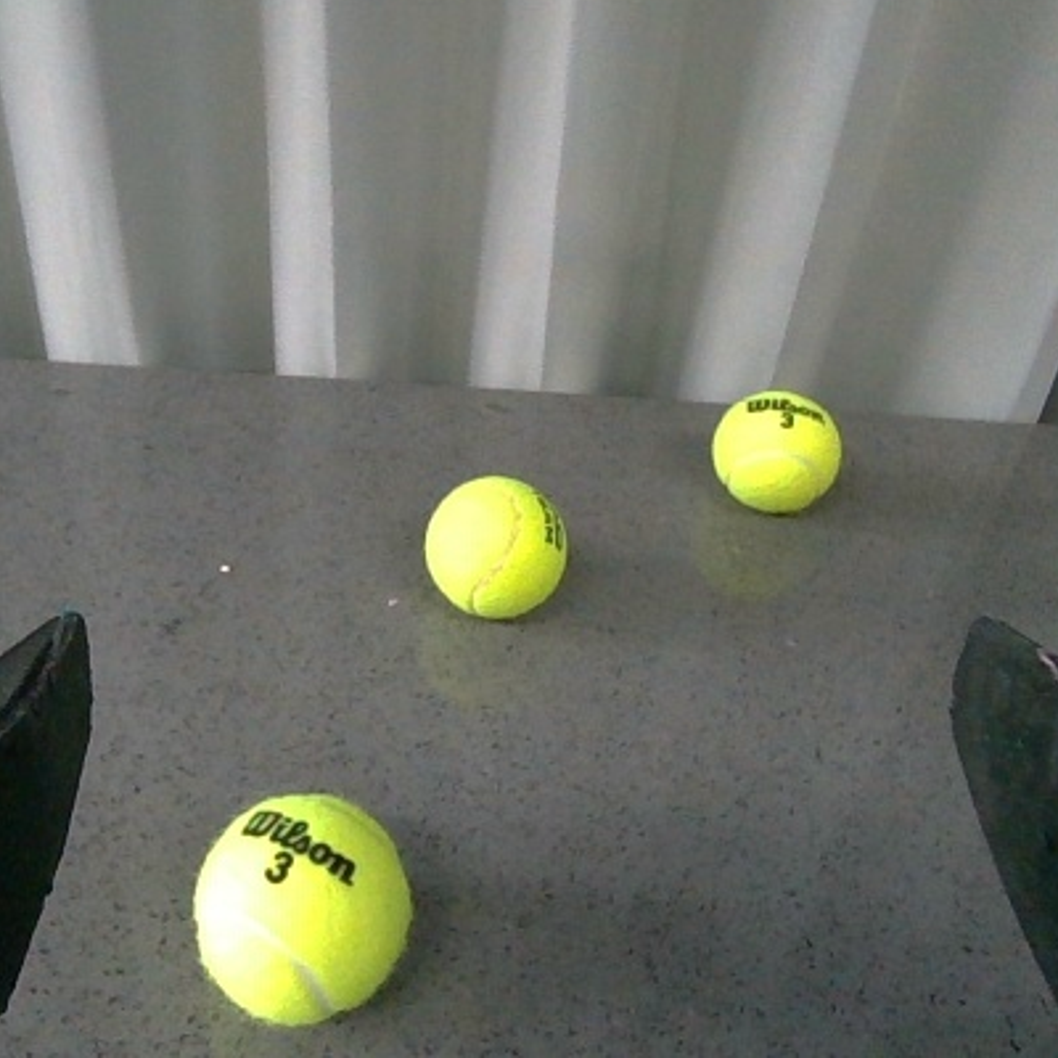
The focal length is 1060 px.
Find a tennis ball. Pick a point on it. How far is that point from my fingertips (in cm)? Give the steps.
Where the fingertips would meet: pixel (509, 661), depth ≈ 10.2 cm
Tennis ball: pixel (302, 900), depth ≈ 31.1 cm
Ahead = object depth - fingertip depth = 31.1 - 10.2 = 20.9 cm
Right of the fingertips ≈ -4.3 cm
Down from the fingertips ≈ 11.5 cm
Total distance = √(ahead² + right² + down²) = √(20.9² + (-4.3)² + 11.5²) = 24.2 cm
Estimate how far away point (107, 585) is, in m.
0.514
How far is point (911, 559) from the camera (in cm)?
57.5
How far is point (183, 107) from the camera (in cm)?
64.3
